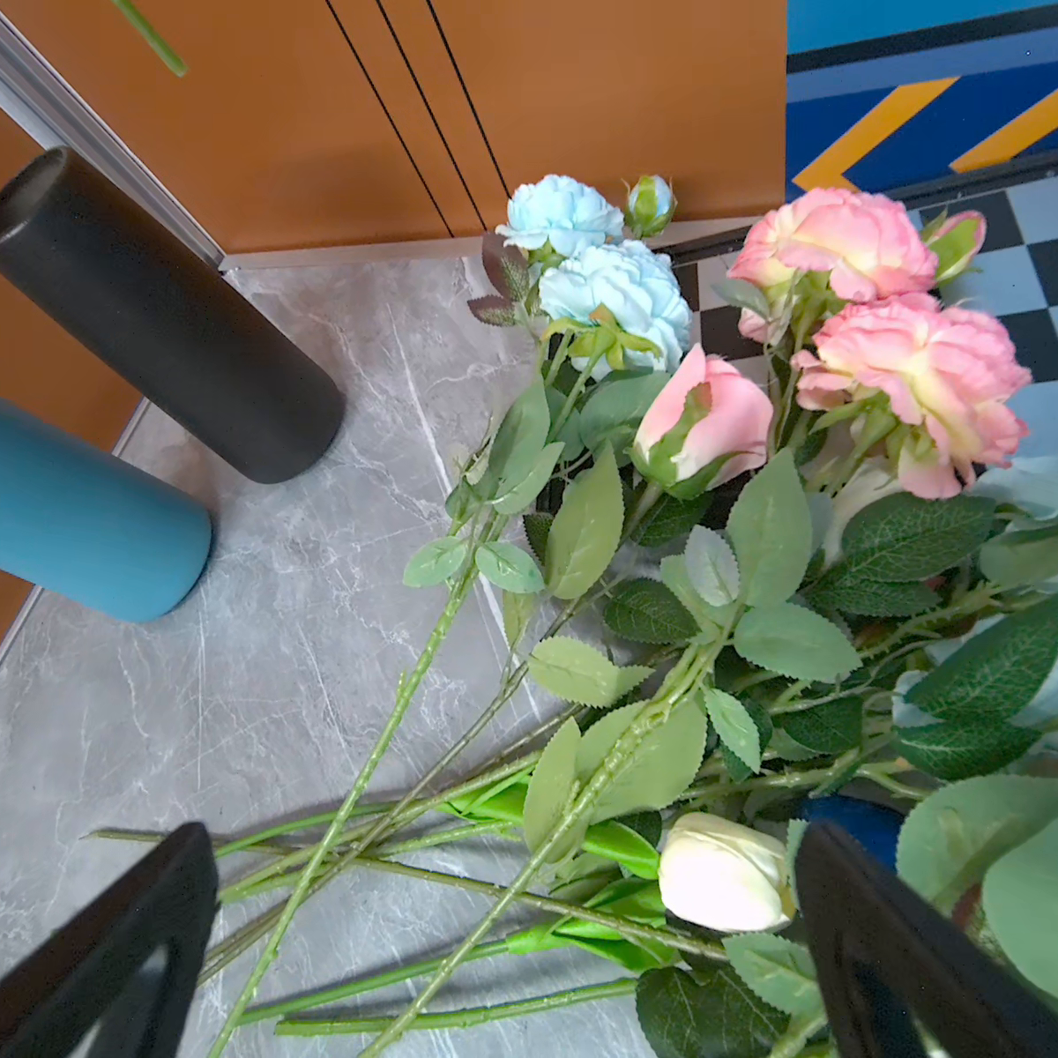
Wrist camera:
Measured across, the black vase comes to 8.1 cm.
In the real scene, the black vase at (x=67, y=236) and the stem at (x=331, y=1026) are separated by 38.2 cm, point to point.
